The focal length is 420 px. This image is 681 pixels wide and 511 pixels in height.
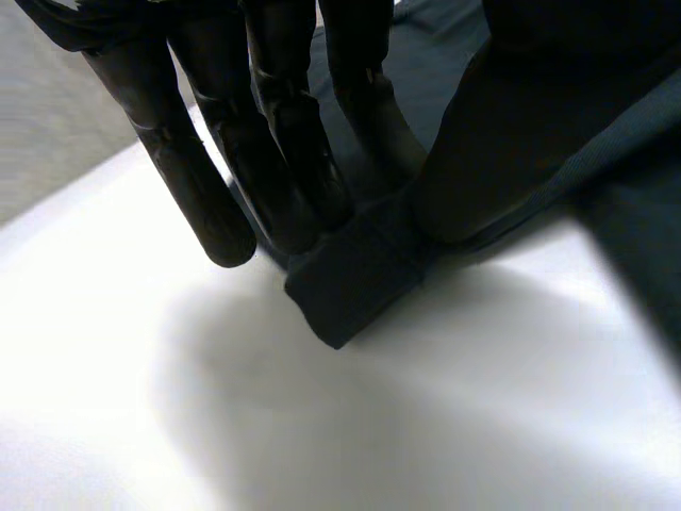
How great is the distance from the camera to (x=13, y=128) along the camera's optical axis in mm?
481

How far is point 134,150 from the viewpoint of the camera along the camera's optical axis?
0.549 metres

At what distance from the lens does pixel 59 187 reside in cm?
52.1

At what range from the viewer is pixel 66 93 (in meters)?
0.511

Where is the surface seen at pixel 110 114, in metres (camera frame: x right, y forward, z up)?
(-0.306, 0.548, 0.192)

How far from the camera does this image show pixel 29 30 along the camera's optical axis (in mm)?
477

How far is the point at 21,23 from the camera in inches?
18.57

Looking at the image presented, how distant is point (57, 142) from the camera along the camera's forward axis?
513 millimetres

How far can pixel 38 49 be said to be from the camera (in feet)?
1.591

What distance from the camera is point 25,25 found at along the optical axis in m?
0.473
